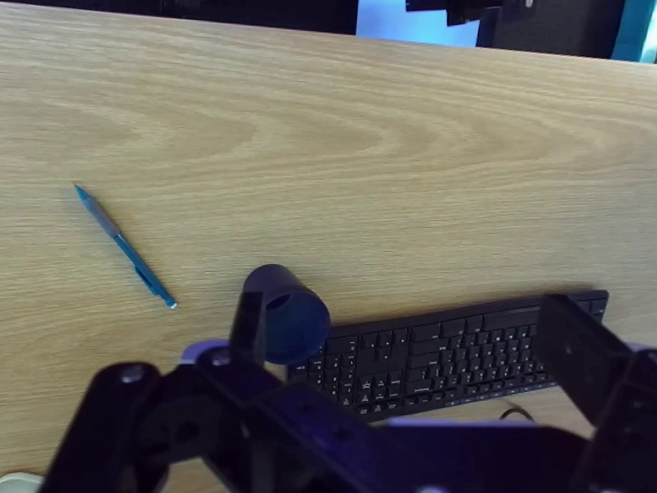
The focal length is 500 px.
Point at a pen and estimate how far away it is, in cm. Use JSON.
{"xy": [89, 203], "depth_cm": 42.5}
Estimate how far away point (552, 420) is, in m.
0.716
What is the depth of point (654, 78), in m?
0.547
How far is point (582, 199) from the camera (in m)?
0.585
